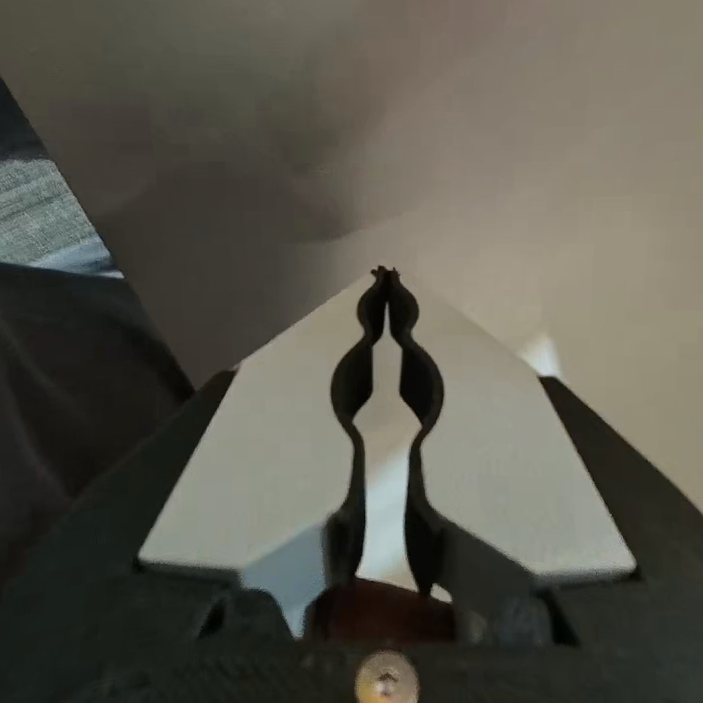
Operator: depth of pixel (514, 216)
Robot: around 17.7 cm
Operator: Which is at a greater distance from the camera, pixel (351, 86) or pixel (157, 591)?
Robot: pixel (351, 86)
Operator: In this picture, how far from the camera is pixel (496, 574)?
Robot: around 6.7 cm
Operator: What's the depth to pixel (545, 71)?
Robot: around 15.8 cm
Operator: Which has more distance from the camera: pixel (520, 539) or pixel (439, 292)?
Robot: pixel (439, 292)
Operator: How far are pixel (157, 591) and pixel (545, 71) from each other?
Robot: around 17.1 cm
